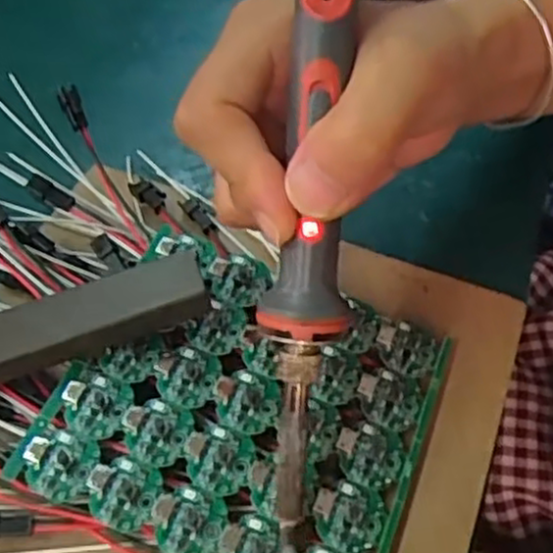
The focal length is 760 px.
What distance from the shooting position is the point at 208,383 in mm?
267

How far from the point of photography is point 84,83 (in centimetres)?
39.2

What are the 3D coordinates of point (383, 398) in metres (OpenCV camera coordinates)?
(0.038, 0.043, 0.270)

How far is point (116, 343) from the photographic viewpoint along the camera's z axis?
26.9 centimetres

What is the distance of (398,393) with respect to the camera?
0.891 feet

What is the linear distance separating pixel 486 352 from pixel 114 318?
0.14m

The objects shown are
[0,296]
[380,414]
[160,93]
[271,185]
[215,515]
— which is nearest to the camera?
[271,185]

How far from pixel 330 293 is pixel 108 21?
0.27 m

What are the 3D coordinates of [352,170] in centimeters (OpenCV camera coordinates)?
(2.0, -2.8, 20.0)

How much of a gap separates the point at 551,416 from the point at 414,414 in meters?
0.19

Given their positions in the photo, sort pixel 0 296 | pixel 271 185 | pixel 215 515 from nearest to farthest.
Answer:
pixel 271 185
pixel 215 515
pixel 0 296

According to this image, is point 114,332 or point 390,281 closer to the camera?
point 114,332

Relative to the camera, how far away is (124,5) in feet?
1.37

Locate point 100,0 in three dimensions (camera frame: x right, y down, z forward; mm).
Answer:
(-99, -155, 418)

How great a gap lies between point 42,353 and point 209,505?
0.07m

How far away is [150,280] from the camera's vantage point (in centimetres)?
26.2

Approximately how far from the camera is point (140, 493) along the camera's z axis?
24.5cm

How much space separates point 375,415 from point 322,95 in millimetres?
116

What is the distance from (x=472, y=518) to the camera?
0.25m

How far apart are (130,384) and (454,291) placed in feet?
0.43

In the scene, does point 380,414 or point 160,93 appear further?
point 160,93

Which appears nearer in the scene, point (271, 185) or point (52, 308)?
point (271, 185)

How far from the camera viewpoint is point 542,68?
0.917 feet
